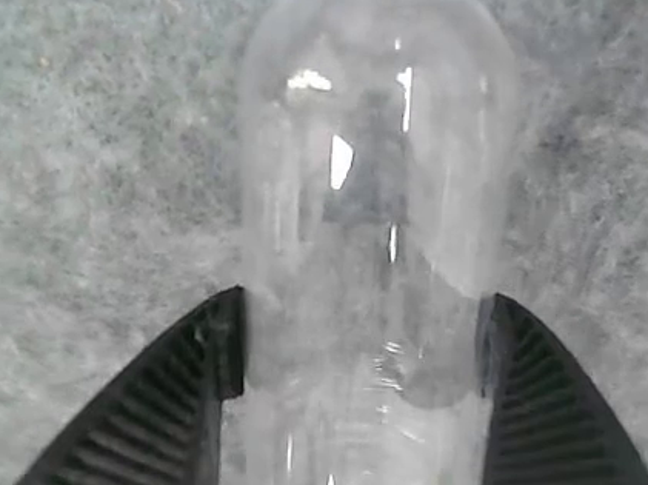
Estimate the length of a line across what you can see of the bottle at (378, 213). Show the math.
Actual size ≈ 4.7 cm
Edge pixels: (243, 213), (504, 213)
Size in pixels = 504 − 243 = 261 px
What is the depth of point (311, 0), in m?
0.111
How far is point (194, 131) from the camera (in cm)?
12.5
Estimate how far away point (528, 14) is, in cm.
11.7
